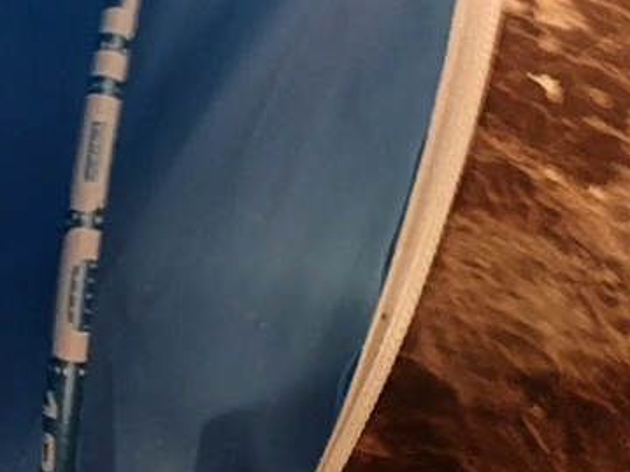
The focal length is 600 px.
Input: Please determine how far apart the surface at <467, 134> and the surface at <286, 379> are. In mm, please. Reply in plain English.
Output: 53 mm
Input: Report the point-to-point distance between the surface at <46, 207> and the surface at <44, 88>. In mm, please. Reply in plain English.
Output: roughly 24 mm
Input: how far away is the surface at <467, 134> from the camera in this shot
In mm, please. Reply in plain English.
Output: Somewhere near 104 mm.
